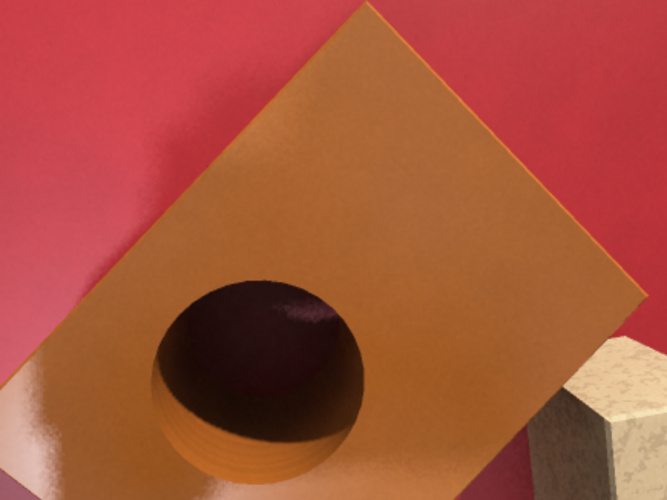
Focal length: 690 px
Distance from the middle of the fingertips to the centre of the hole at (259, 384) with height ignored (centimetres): 2.6
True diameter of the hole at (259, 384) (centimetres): 3.5
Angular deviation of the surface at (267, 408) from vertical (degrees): 0
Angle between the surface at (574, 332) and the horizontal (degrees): 0
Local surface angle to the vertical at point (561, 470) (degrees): 0
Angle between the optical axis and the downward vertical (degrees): 8
